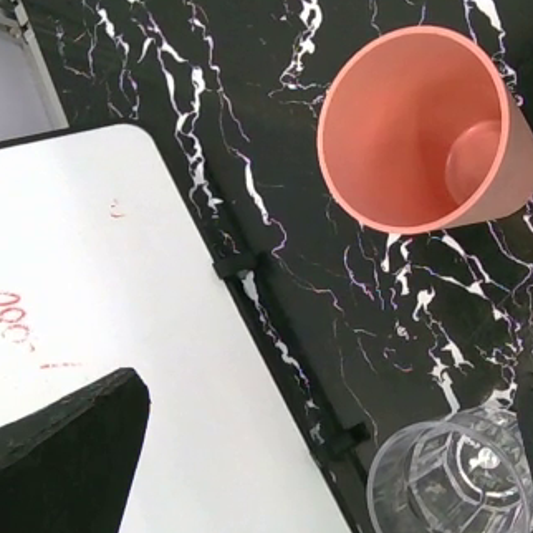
From the camera's perspective, should a hand pushing the pink cup seen at x=421, y=133 sideways toward the gripper start on its right or left side?

right

Which side of the gripper, left or right, faces away from the pink cup seen at x=421, y=133 in the camera image?

left

